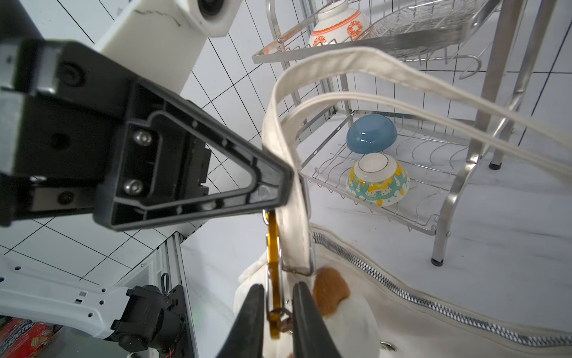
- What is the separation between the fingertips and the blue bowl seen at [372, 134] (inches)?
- 17.4 inches.
